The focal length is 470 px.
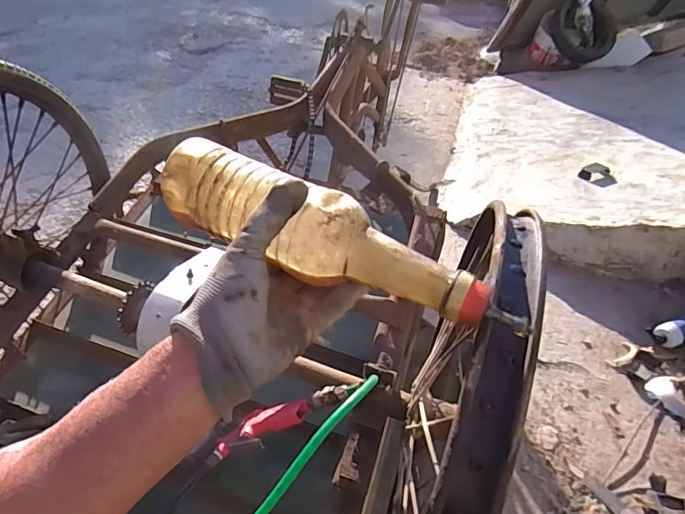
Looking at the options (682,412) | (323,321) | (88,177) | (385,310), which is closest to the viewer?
(323,321)

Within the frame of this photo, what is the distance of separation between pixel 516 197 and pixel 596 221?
29.9 centimetres

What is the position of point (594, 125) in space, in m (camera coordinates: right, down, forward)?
(1.227, -0.644, 2.414)

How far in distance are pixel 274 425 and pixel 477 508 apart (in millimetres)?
316

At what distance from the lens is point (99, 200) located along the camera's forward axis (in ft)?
2.671

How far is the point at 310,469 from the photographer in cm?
61.6

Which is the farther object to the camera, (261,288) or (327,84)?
(327,84)

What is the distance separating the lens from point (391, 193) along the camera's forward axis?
83.1cm

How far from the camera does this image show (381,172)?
0.845 meters

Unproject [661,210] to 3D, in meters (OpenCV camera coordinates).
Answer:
(1.030, -0.152, 1.622)

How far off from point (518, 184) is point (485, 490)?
5.744ft

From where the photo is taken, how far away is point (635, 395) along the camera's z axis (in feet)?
3.854

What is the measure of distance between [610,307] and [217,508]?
4.181 feet

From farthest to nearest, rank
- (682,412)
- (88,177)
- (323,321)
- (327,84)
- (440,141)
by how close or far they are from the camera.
(440,141) → (682,412) → (327,84) → (88,177) → (323,321)

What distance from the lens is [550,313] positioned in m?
1.414

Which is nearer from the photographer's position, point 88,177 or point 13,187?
point 13,187

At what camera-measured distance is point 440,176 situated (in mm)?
2140

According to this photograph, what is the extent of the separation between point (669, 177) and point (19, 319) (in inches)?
82.49

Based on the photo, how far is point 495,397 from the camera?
0.325 metres

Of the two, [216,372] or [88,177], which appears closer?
[216,372]

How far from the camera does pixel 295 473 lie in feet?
1.319

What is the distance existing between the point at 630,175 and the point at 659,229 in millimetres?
450

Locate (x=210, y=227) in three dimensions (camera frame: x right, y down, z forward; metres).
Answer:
(-0.115, -0.026, 0.396)
